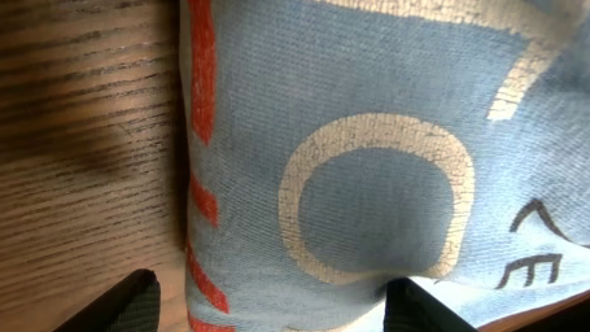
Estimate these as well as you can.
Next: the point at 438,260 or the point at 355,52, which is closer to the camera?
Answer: the point at 355,52
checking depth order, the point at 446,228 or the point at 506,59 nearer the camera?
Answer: the point at 506,59
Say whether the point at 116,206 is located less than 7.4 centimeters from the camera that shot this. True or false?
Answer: false
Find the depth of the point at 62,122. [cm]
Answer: 9 centimeters
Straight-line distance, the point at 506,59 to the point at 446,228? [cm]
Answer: 4 centimeters
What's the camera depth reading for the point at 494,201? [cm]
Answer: 10 centimeters
